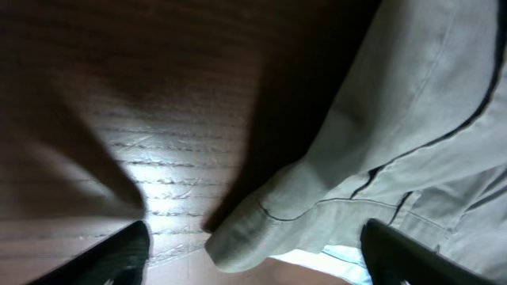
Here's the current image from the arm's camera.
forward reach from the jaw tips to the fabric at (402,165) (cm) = 4
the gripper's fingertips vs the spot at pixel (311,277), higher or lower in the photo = higher
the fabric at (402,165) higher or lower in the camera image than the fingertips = higher
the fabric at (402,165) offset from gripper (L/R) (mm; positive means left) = -74
